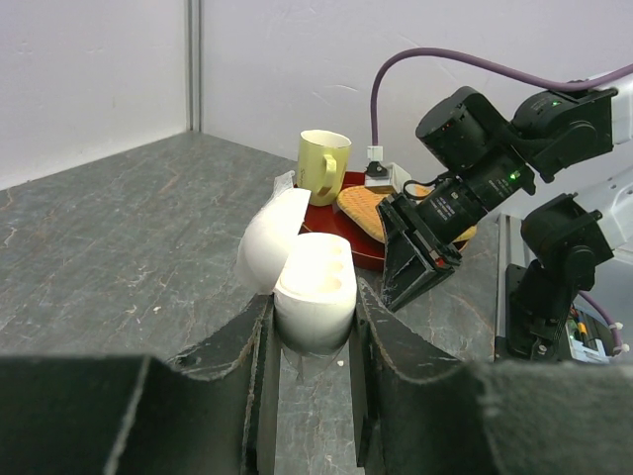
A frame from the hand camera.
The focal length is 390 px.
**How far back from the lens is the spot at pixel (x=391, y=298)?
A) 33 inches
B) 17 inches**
B

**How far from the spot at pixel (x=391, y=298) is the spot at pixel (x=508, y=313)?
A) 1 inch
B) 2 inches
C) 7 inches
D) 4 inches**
C

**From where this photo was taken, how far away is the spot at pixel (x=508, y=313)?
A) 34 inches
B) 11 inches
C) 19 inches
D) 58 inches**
C

